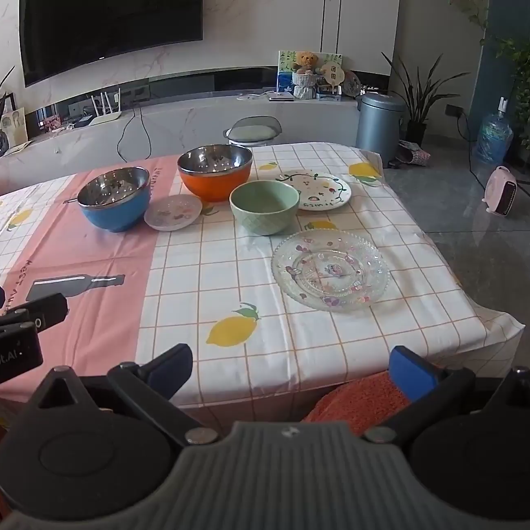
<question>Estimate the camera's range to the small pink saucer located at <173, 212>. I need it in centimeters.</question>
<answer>45.5</answer>
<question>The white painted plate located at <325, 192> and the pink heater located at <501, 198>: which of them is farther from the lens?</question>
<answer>pink heater</answer>
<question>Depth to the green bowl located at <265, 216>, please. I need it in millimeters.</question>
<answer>372</answer>
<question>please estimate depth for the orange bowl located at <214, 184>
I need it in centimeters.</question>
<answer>43.6</answer>
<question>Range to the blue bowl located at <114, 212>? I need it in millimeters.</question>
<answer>373</answer>
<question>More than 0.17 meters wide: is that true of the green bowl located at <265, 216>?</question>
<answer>No.</answer>
